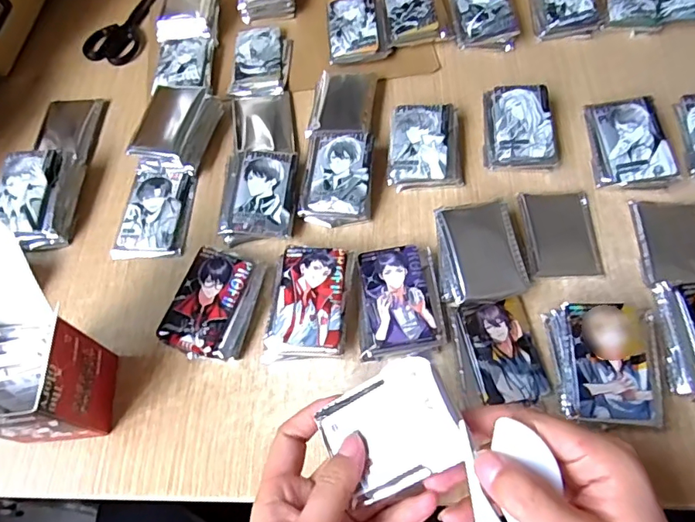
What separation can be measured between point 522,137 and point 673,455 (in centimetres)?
29.5

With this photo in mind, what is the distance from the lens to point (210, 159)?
0.520 metres

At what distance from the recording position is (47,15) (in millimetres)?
640

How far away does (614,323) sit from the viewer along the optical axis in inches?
14.66

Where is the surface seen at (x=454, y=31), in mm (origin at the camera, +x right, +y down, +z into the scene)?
(124, -266, 571)

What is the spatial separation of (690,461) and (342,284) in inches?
11.52

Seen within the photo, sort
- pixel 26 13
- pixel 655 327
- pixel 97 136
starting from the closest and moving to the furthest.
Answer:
pixel 655 327
pixel 97 136
pixel 26 13

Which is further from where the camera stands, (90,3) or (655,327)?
(90,3)

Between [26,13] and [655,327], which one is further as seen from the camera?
[26,13]

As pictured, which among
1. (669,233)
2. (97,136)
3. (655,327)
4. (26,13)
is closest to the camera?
(655,327)

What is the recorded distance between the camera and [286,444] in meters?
0.321

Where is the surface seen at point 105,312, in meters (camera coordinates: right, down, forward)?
(-0.215, 0.046, 0.438)

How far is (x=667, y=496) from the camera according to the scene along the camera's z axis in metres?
0.354

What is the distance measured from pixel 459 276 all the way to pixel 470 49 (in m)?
0.304

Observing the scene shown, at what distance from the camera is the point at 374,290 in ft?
1.377

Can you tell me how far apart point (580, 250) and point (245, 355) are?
12.22 inches

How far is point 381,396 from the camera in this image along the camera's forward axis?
0.303 m

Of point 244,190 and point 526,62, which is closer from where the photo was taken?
point 244,190

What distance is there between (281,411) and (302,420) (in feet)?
0.237

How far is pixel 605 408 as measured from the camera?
14.00 inches

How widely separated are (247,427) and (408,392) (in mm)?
159

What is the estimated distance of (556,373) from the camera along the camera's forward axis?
0.395 meters

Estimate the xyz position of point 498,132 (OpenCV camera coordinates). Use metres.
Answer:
(0.148, -0.126, 0.484)
